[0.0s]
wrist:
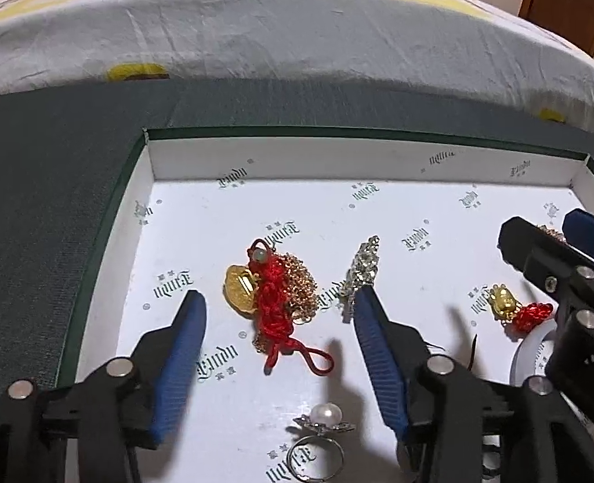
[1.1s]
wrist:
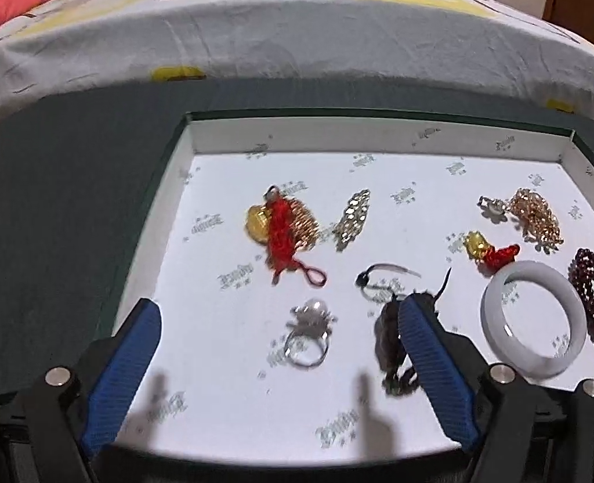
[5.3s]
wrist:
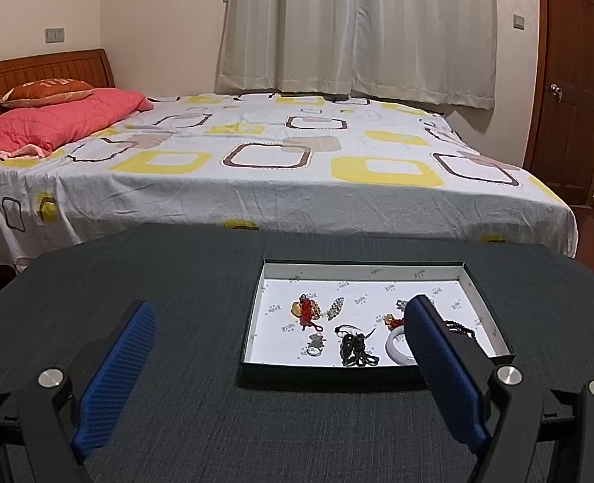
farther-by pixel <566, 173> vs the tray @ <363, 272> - 144.9 cm.
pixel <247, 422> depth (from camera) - 33.1 cm.
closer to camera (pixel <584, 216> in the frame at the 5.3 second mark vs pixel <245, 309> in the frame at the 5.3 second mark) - Pixel <245, 309> in the frame at the 5.3 second mark.
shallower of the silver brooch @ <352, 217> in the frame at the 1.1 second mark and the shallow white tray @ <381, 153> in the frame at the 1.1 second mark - The silver brooch.
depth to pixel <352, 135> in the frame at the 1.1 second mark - 24.1 cm.
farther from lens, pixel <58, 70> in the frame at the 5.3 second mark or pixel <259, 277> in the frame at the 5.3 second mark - Pixel <58, 70> in the frame at the 5.3 second mark.
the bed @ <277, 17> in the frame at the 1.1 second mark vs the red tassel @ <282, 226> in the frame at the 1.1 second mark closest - The red tassel.
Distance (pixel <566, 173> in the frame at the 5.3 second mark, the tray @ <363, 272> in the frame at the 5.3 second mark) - 240.3 cm.
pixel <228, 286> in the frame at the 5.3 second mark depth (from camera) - 54.4 cm.
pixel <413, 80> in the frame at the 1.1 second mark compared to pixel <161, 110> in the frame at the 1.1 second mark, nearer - Pixel <161, 110> in the frame at the 1.1 second mark.
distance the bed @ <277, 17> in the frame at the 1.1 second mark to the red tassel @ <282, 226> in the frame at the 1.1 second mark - 32.6 cm.
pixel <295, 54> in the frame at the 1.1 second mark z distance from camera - 39.4 cm.
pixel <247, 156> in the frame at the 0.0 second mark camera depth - 18.9 cm.
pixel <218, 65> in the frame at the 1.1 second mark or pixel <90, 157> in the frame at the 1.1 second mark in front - Pixel <90, 157> in the frame at the 1.1 second mark.
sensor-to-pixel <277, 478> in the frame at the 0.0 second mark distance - 10.4 cm.
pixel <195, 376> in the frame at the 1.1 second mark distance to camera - 14.3 cm.
